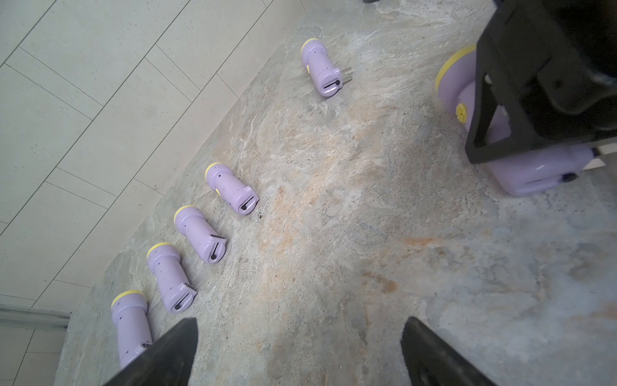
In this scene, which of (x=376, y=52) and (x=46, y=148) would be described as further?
(x=46, y=148)

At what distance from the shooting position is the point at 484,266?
0.144 metres

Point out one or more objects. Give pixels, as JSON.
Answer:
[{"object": "plug", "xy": [597, 160]}]

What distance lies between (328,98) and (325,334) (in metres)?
0.301

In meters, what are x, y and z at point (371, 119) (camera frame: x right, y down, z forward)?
(0.088, -0.095, 0.265)

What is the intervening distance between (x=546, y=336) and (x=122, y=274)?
0.640m

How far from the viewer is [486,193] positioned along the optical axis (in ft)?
0.532

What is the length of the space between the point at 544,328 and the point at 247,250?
0.857 ft

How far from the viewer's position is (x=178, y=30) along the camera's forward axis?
0.491 meters

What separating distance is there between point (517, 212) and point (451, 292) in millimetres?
67

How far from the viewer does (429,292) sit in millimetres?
154

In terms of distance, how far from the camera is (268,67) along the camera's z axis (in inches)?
21.94

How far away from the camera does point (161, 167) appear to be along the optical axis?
57.2 centimetres

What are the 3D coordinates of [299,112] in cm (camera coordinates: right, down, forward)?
(-0.1, -14.4, 36.7)

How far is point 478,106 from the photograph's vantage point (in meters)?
0.142

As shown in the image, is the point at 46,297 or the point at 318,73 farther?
the point at 46,297

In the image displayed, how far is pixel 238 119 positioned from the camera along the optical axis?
0.510 m

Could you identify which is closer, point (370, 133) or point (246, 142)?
point (370, 133)
